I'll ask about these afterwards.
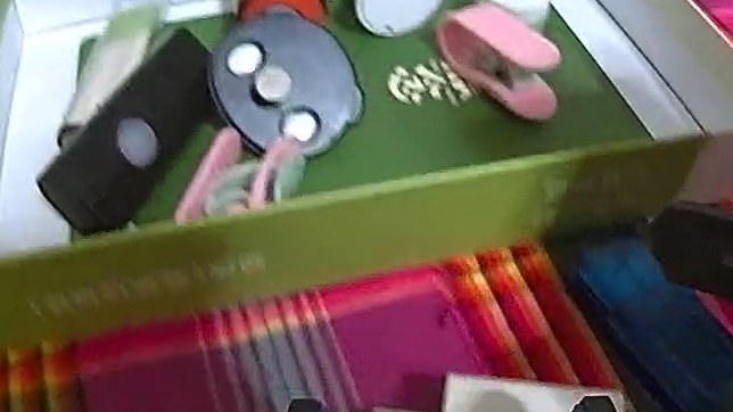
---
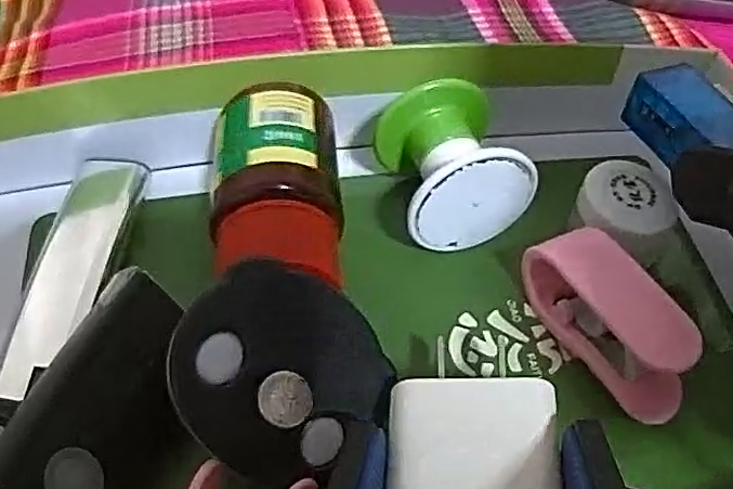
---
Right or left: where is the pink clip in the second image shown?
right
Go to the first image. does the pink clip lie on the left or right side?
right
